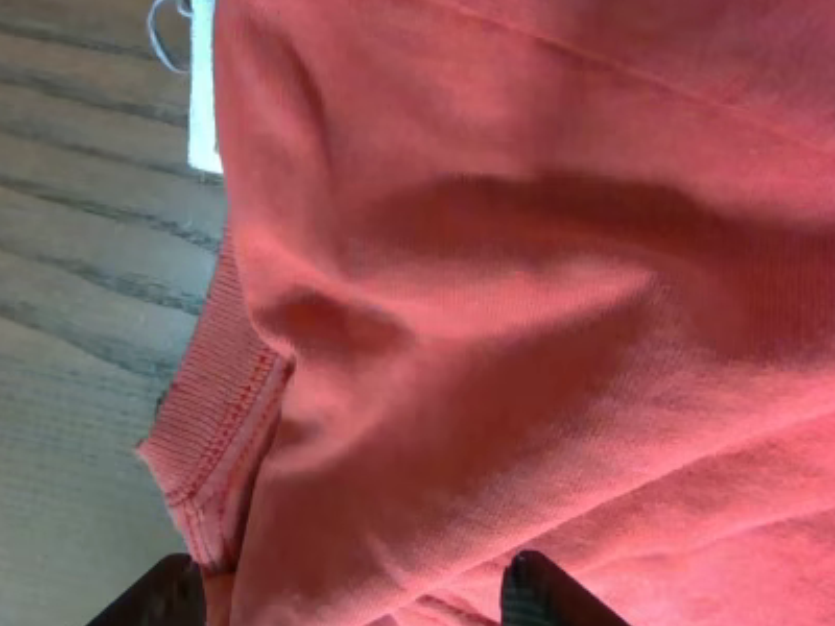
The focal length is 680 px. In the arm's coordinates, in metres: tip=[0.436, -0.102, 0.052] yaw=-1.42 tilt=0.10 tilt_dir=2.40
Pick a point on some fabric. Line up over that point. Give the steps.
Fabric: at (606, 334)
Going straight down, the gripper lands at: (367, 400)
Offset right in the picture ≈ 0.041 m
Offset up in the picture ≈ 0.022 m
Picture right, in the arm's axes = (cos(yaw), sin(yaw)) = (cos(-1.42), sin(-1.42)) = (0.150, -0.989)
Picture up, in the arm's axes = (-sin(yaw), cos(yaw)) = (0.989, 0.150)
Move = offset right · picture right + offset up · picture up = 0.041 · (0.150, -0.989) + 0.022 · (0.989, 0.150) = (0.028, -0.037) m
New position = tip + move = (0.436, -0.102) + (0.028, -0.037) = (0.464, -0.139) m
Length of the move = √(0.028² + (-0.037)²) = 0.046 m
Lined up already (within 0.02 m)? 0.046 ≥ 0.02, so no
